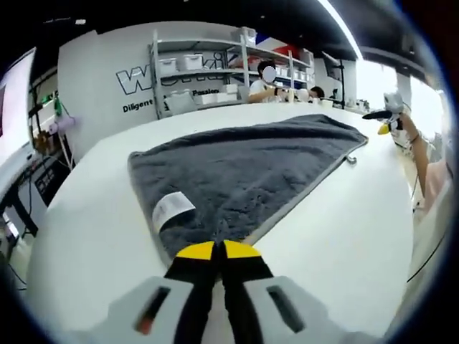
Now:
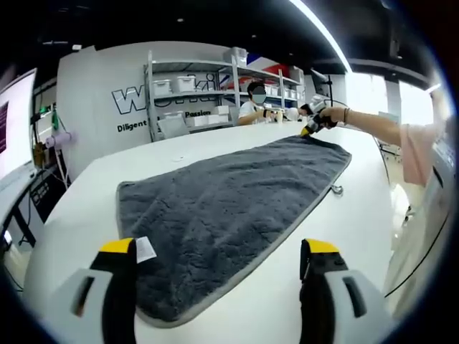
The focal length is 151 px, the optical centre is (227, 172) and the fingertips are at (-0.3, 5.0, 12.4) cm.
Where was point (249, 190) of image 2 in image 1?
[271, 152]
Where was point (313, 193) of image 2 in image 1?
[331, 158]
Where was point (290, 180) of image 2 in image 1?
[308, 146]
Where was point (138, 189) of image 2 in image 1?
[152, 155]
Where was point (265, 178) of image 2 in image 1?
[285, 144]
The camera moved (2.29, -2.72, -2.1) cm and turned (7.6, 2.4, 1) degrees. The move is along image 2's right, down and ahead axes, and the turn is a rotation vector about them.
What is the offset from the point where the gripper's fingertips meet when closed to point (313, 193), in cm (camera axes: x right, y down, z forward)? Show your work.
Same point in image 1: (331, 158)
Lens distortion: too large to triangulate
Estimated depth: about 24.2 cm
Right of the camera: about 15.8 cm
Down from the camera: about 3.7 cm
Offset = (right, down, depth) - fingertips = (15.8, 3.7, 24.2) - (-0.3, 5.0, 12.4) = (16.1, -1.3, 11.8) cm
Between the fingers? no
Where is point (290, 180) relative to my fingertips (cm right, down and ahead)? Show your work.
Same point in image 1: (308, 146)
Lens distortion: too large to triangulate
Estimated depth: about 29.2 cm
Right of the camera: about 12.9 cm
Down from the camera: about 1.5 cm
Offset = (right, down, depth) - fingertips = (12.9, 1.5, 29.2) - (-0.3, 5.0, 12.4) = (13.2, -3.5, 16.8) cm
Between the fingers? no
